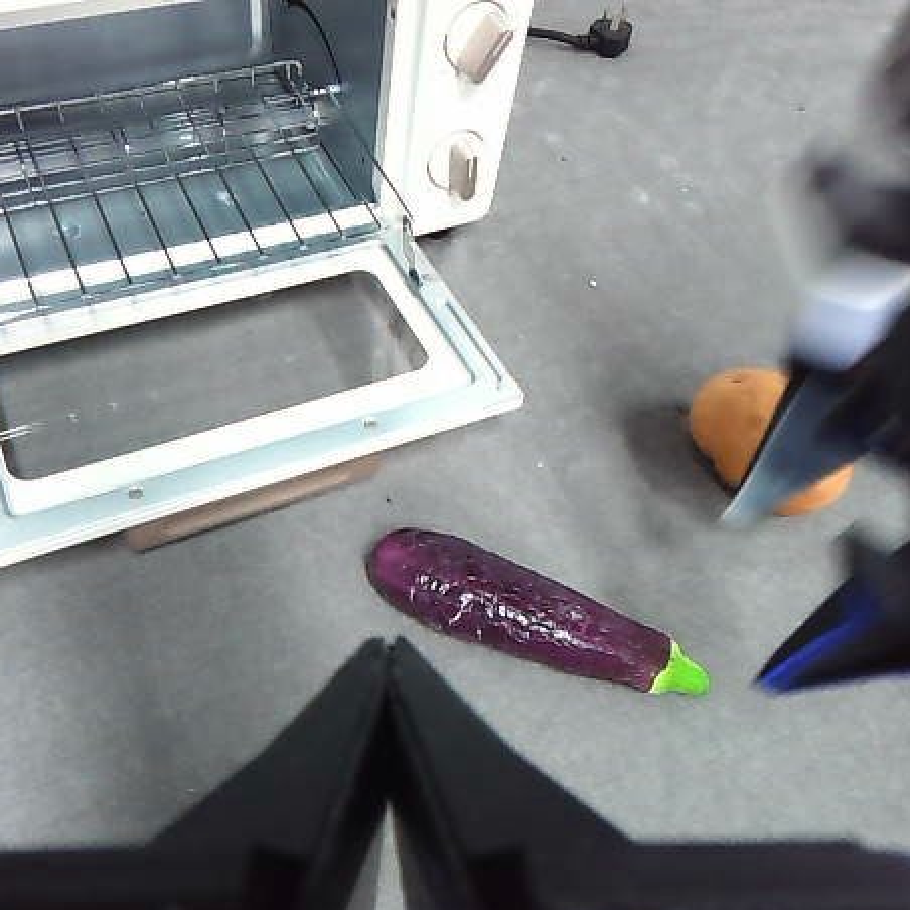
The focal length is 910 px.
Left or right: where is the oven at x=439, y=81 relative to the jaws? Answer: Right
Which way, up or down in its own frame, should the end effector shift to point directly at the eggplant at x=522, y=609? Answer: Down
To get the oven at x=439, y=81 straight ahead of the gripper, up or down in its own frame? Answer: Up
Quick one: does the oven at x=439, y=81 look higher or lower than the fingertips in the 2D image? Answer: Higher
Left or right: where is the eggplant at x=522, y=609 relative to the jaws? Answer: Right
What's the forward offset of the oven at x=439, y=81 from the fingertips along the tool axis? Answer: 0.431m
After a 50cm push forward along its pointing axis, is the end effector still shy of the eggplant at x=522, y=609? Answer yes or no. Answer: No
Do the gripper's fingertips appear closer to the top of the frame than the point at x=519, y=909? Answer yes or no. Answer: Yes
